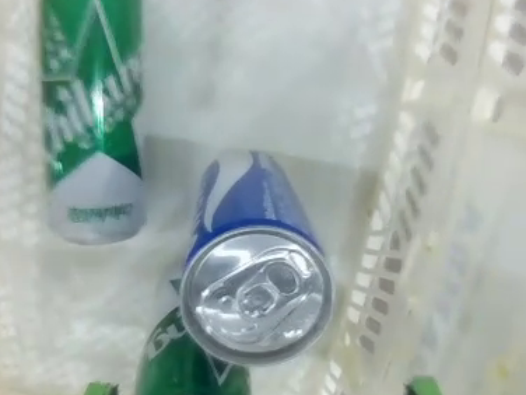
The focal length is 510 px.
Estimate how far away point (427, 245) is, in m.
0.203
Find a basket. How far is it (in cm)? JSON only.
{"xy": [460, 69], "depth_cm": 18.9}
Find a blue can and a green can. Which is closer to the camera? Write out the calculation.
Blue can: at (258, 286), depth ≈ 16.2 cm
Green can: at (90, 31), depth ≈ 20.6 cm
Comparison: 16.2 < 20.6
Closer to the camera: blue can
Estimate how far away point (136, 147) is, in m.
0.243
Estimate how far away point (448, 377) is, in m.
0.166
